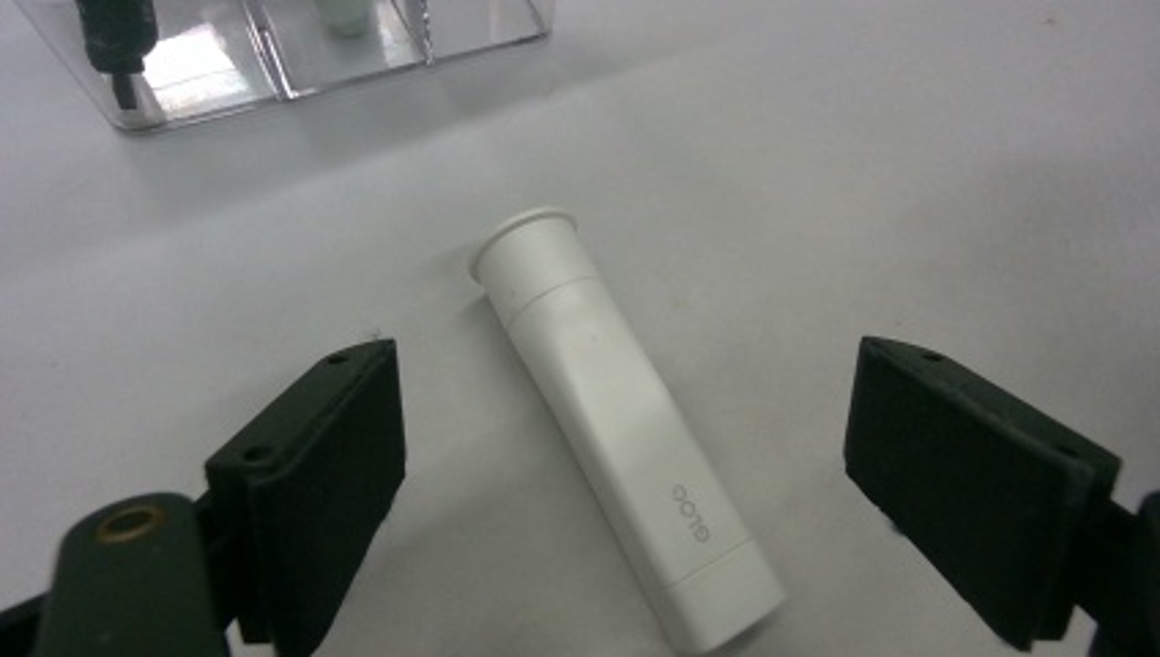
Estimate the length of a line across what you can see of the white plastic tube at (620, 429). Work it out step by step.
True size ≈ 2.1 cm
Opposite edges: (575, 454), (674, 400)
Apparent size = √((674 − 575)² + (454 − 400)²) = 113 px
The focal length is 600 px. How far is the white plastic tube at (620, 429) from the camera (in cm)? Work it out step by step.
Distance = focal length × true size / apparent size = 600 × 2.1 / 113 = 11.2 cm
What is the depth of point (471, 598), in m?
0.113
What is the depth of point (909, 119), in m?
0.194
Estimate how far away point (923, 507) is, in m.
0.079
